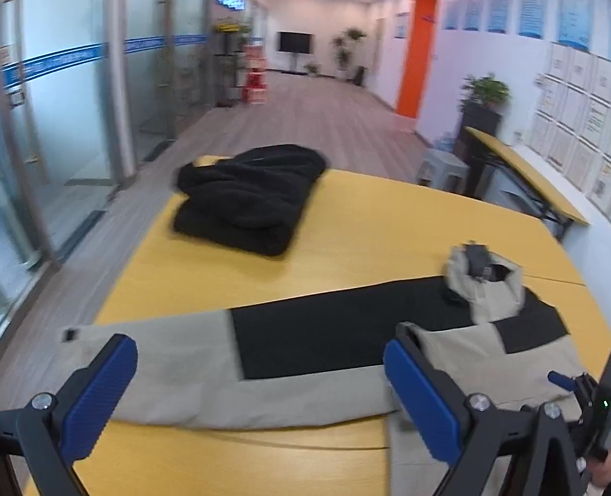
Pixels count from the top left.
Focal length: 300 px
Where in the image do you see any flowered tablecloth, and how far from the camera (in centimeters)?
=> I don't see any flowered tablecloth in this image.
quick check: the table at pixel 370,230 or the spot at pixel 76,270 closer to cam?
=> The table at pixel 370,230
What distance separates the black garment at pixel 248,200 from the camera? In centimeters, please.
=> Around 56.5 centimeters
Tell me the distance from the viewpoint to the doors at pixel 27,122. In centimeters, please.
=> Around 91.8 centimeters
